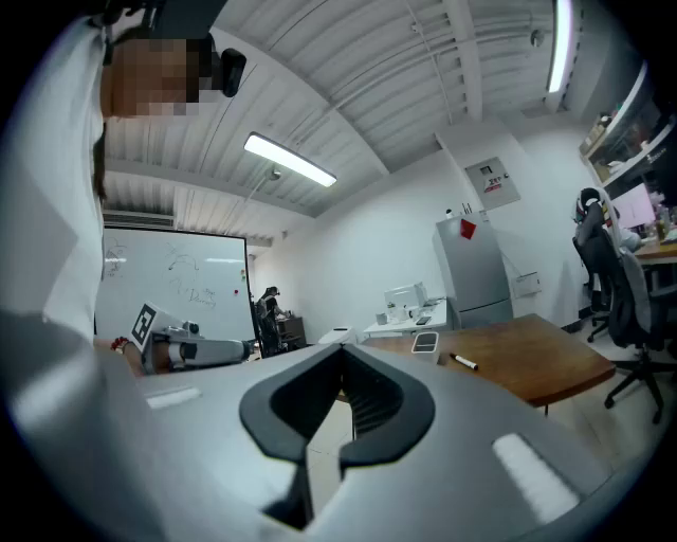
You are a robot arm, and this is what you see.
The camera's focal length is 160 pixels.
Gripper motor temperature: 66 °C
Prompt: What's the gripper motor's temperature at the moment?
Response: The gripper motor is at 66 °C.

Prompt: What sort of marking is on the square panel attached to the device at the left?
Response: It has a blocky black-and-white pattern, like a printed tracking tag.

Prompt: Checking: how far is the point at [463, 197] from my camera right now?
Response: about 1658 millimetres

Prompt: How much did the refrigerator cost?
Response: Can't tell from a photo.

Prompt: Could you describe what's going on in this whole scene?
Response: This is a wide, fisheye view of a bright workspace with white walls and a ribbed ceiling, with dark gripper jaws in the foreground. A wooden table, a fridge, a whiteboard and office chairs are spread around the room. A person in white is close by on the left, next to another gripper-like device.

Prompt: How far away from the viewer does the point at [227, 293] sit?
Response: about 1114 millimetres

